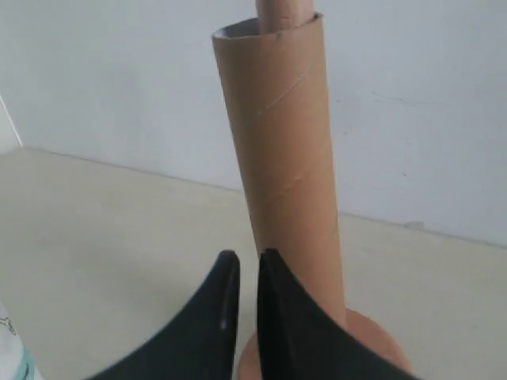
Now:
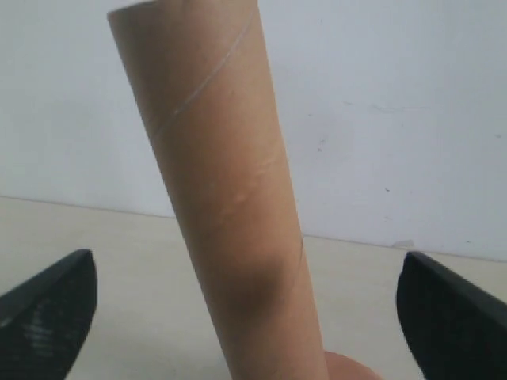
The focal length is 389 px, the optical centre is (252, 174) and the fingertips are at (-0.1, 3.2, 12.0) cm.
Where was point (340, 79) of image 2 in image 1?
[369, 72]
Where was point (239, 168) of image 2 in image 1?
[300, 153]
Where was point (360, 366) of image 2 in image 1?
[371, 322]
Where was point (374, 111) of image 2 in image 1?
[396, 103]
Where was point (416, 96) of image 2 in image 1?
[435, 93]
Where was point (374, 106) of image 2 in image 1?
[396, 98]
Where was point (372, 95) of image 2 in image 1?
[396, 89]
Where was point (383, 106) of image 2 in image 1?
[404, 99]
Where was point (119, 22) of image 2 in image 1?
[223, 47]
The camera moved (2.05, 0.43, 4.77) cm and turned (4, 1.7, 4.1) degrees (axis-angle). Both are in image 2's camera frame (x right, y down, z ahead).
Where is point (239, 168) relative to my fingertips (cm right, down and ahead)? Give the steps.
In image 1: (300, 153)
Lens distortion: small
With the camera's turn undone = (300, 153) rotated by (-4, -1.7, -4.1) degrees = (288, 177)
Parallax in x = 288 − 239 = 49 px
Pixels from centre = 288 − 252 = 36 px
Depth = (focal length × move right − pixels from centre × move ahead) / parallax = (389 × 2.05 − 36 × 4.77) / 49 = (797.45 − 171.72) / 49 = 625.73 / 49 = 12.8 cm
Right of the camera = (x − centre x) × depth / focal length = (239 − 252) × 12.8 / 389 = -0.4 cm
Down from the camera = (y − centre y) × depth / focal length = (168 − 174) × 12.8 / 389 = -0.2 cm
From the fingertips = (right, down, depth) − fingertips = (-0.4, -0.2, 12.8) − (-0.1, 3.2, 12.0) = (-0.3, -3.4, 0.8) cm
Is that point where the fingertips would close? no
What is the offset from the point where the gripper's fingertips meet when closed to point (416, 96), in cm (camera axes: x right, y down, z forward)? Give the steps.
In image 1: (435, 93)
Lens distortion: small
With the camera's turn undone = (435, 93) rotated by (-4, -1.7, -4.1) degrees = (414, 110)
Parallax in y = 110 − 96 = 14 px
Pixels from centre = 110 − 174 = -64 px
Depth = (focal length × move down − pixels from centre × move ahead) / parallax = (389 × 0.43 − (-64) × 4.77) / 14 = (167.27 − (-305.28)) / 14 = 472.55 / 14 = 33.8 cm
Right of the camera ≈ 14.0 cm
Down from the camera ≈ -6.7 cm
From the fingertips = (right, down, depth) − fingertips = (14.0, -6.7, 33.8) − (-0.1, 3.2, 12.0) = (14.1, -9.9, 21.8) cm
Is that point where the fingertips would close? no
